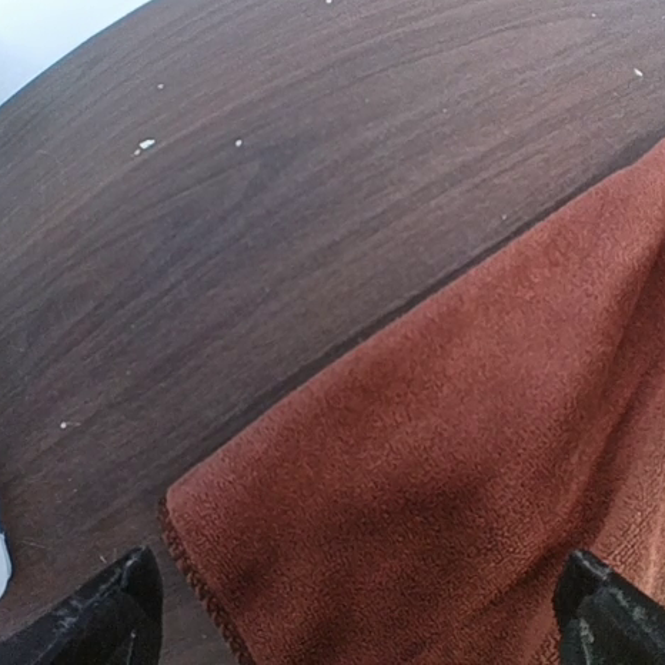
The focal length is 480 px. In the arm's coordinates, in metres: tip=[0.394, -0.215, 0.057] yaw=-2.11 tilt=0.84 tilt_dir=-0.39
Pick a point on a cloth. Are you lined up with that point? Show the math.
Cloth: at (592, 393)
Where the gripper would land if it went straight down: (379, 571)
Gap right in the image ≈ 0.065 m
Gap up in the image ≈ 0.048 m
Image right, in the arm's axes = (cos(yaw), sin(yaw)) = (cos(-2.11), sin(-2.11)) = (-0.513, -0.858)
Image up, in the arm's axes = (-sin(yaw), cos(yaw)) = (0.858, -0.513)
Move = gap right · image right + gap up · image up = 0.065 · (-0.513, -0.858) + 0.048 · (0.858, -0.513) = (0.008, -0.080) m
Goal = tip + move = (0.394, -0.215) + (0.008, -0.080) = (0.402, -0.295) m
Length of the move = √(0.008² + (-0.080)²) = 0.080 m
Lined up (within 0.02 m)? 0.080 ≥ 0.02, so no
